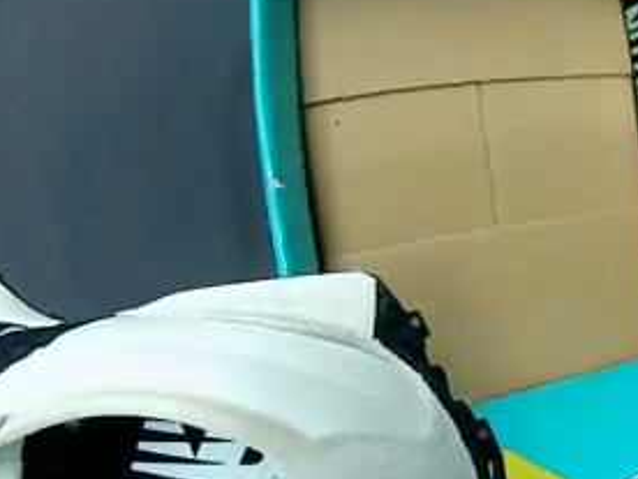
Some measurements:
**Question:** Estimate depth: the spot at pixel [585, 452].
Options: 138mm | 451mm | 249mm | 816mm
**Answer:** 249mm

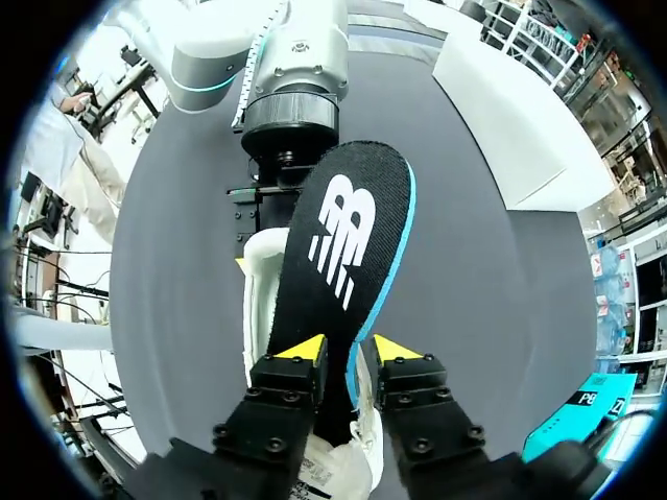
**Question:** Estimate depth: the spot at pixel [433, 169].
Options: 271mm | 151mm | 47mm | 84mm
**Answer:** 271mm

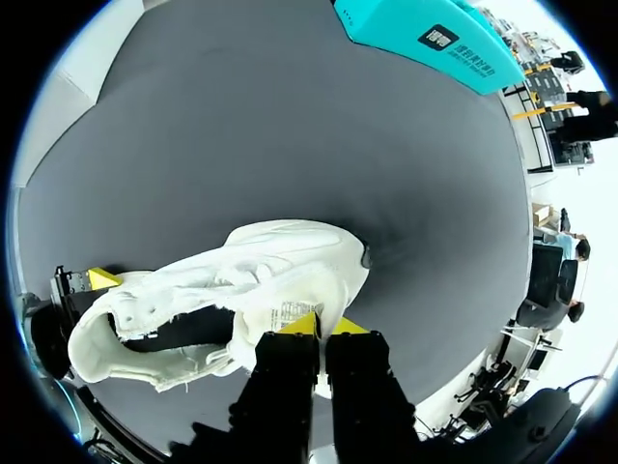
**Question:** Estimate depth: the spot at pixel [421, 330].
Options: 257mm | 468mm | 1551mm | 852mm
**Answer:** 257mm

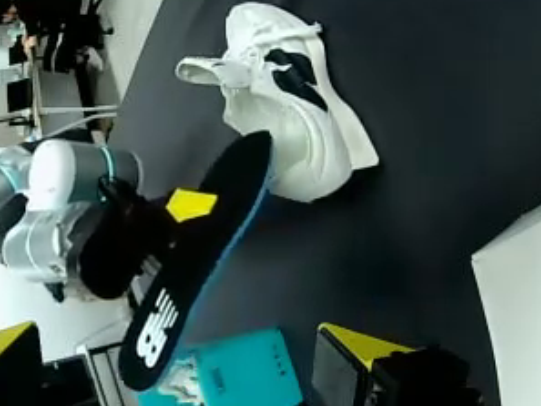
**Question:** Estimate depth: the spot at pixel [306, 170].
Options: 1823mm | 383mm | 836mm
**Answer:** 383mm

